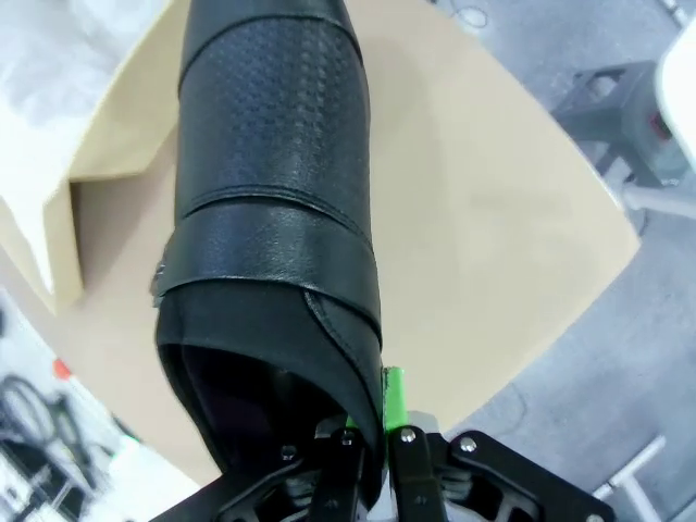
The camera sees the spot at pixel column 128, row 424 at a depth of 0.45 m.
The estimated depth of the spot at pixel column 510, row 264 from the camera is 0.33 m.
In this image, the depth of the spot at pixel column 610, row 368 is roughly 1.26 m.
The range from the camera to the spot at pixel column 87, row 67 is 0.32 m.
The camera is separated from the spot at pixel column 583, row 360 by 1.26 m.
